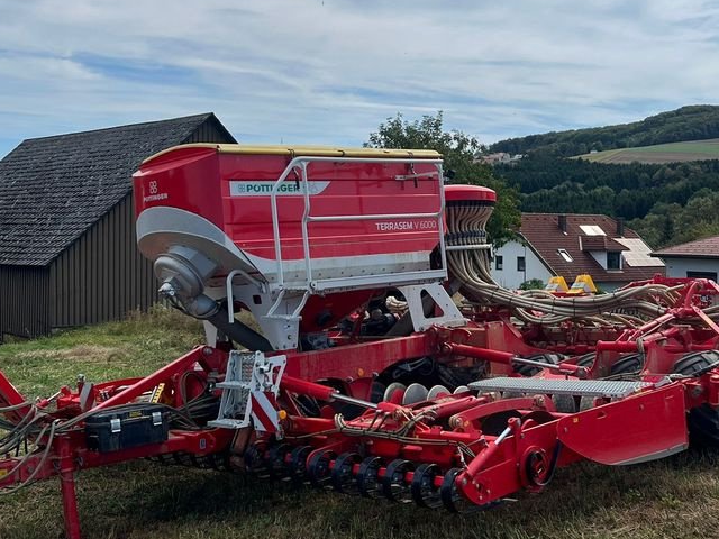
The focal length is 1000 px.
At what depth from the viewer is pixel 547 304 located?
8.43 m

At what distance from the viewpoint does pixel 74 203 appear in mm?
25078

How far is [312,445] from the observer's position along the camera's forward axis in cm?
588

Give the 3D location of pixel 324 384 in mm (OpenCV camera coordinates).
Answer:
(-238, 774, 6748)

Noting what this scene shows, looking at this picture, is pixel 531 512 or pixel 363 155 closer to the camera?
pixel 531 512

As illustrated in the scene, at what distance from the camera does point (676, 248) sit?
40.8 m

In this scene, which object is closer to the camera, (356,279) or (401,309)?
(356,279)

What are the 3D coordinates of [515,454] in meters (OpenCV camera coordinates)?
(0.80, 0.94, 5.12)

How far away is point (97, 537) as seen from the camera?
5786 mm

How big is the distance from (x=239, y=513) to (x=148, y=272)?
19461 mm

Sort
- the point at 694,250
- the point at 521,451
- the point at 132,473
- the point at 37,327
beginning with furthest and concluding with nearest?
the point at 694,250 → the point at 37,327 → the point at 132,473 → the point at 521,451

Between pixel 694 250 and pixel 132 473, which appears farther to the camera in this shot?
pixel 694 250

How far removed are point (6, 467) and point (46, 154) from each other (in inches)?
1000

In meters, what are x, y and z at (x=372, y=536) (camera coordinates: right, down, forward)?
(0.07, 1.42, 5.37)

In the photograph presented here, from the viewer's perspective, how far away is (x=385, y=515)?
18.7 ft

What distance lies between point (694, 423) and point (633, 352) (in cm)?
75

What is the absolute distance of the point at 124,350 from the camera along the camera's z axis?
16828 mm

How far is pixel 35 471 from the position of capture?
557cm

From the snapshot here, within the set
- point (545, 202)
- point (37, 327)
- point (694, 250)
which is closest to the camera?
point (37, 327)

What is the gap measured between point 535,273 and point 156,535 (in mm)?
44386

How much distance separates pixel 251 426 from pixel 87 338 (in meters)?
14.8

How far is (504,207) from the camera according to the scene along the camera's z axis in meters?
35.8

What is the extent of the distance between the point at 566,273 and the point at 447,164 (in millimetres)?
15708
